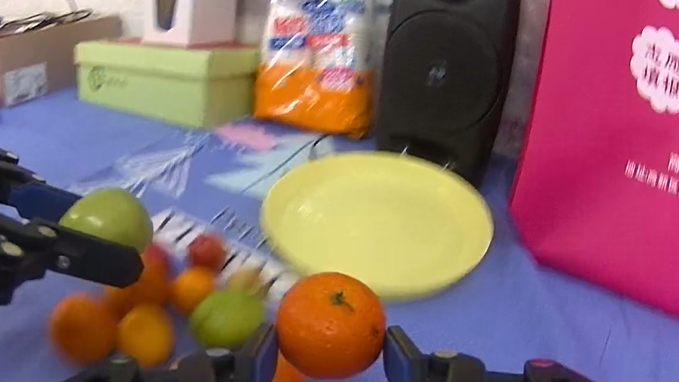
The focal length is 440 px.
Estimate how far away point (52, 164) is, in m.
0.422
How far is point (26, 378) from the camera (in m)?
0.209
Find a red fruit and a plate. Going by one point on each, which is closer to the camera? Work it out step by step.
Red fruit: pixel (205, 250), depth ≈ 30.7 cm
Plate: pixel (354, 208), depth ≈ 38.4 cm
Comparison: 30.7 < 38.4
Closer to the camera: red fruit
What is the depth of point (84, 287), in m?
0.281
